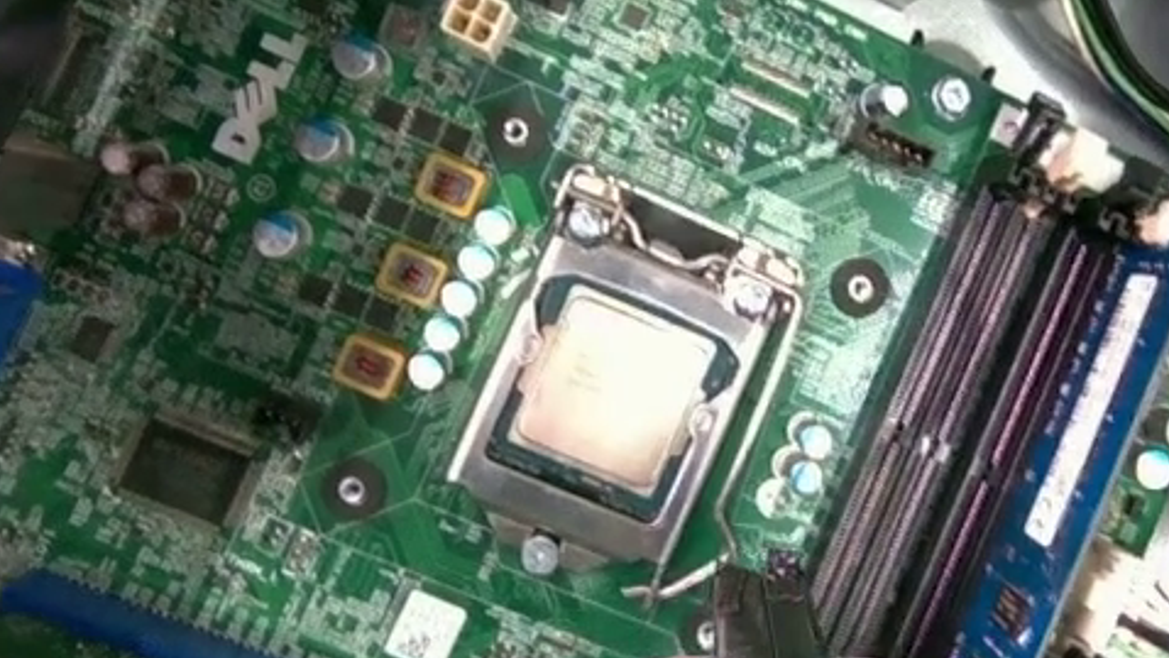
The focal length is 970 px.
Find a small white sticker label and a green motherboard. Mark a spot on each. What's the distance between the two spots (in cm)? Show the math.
Small white sticker label: pixel (419, 632), depth ≈ 18.5 cm
Green motherboard: pixel (685, 33), depth ≈ 19.4 cm
Gap across the image ≈ 12.8 cm
Depth gap = 19.4 - 18.5 = 0.9 cm
Straight-line distance = √(gap across the image² + depth gap²) = √(12.8² + 0.9²) = 12.8 cm
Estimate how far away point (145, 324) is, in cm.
18.0
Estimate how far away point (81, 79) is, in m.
0.18
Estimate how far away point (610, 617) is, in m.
0.19
